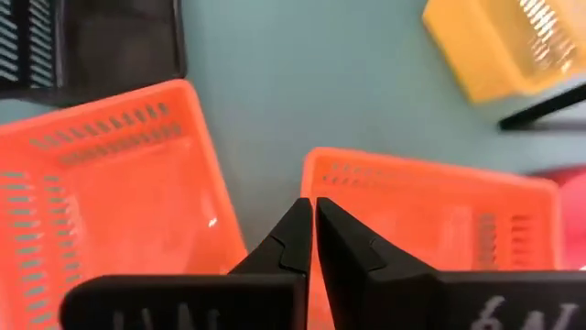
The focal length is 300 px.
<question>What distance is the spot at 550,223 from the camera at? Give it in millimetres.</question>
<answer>Estimated at 194 mm.</answer>
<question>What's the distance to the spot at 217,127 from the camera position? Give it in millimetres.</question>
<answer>Roughly 222 mm.</answer>
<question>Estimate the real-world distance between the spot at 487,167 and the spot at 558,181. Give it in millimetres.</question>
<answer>Just about 57 mm.</answer>
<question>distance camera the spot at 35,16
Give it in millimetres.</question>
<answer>About 197 mm from the camera.</answer>
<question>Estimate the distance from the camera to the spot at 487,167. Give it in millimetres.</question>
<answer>237 mm.</answer>
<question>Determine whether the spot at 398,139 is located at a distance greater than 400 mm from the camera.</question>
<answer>No</answer>
